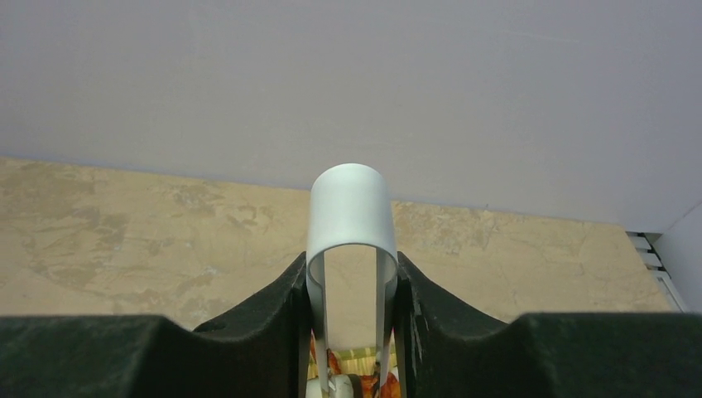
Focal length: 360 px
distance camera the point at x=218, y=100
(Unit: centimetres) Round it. About 41 centimetres.
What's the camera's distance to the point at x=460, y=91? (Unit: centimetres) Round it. That's 39 centimetres.
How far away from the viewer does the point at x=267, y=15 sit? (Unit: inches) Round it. 13 inches from the camera.
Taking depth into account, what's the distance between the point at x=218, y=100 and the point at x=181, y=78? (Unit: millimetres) Estimated: 44 millimetres.
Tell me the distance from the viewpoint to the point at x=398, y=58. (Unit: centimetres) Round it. Its depth is about 36 centimetres.
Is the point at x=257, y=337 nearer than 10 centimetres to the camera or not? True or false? True.
